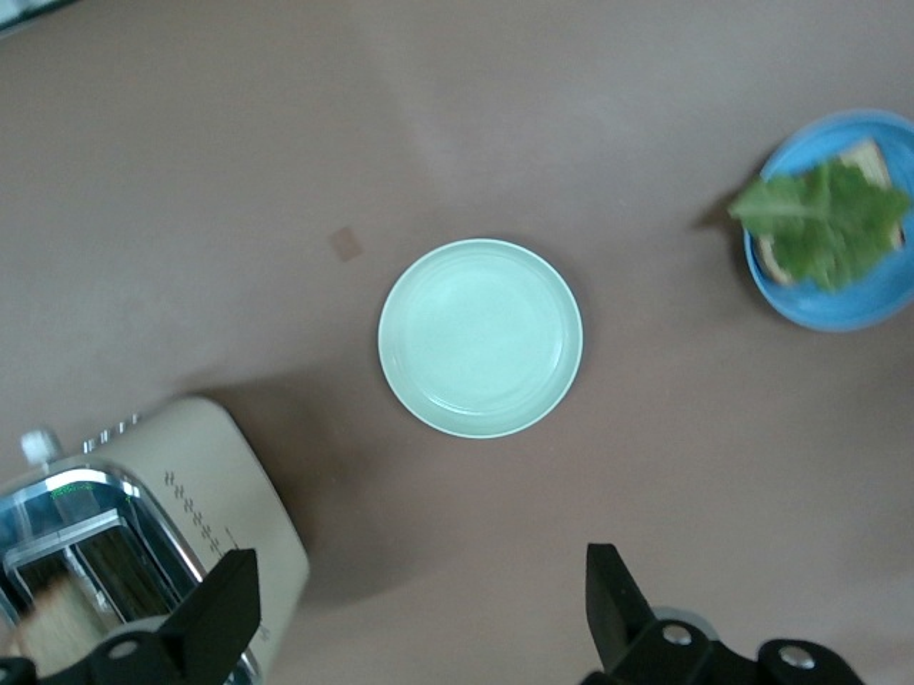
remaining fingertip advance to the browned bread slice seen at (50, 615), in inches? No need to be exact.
9
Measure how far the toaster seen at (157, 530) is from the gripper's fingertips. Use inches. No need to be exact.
13
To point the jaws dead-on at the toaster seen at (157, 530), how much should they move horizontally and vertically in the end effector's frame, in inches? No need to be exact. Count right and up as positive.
(-9, -4)
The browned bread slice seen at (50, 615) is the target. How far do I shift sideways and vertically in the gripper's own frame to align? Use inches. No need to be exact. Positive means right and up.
(-12, -6)
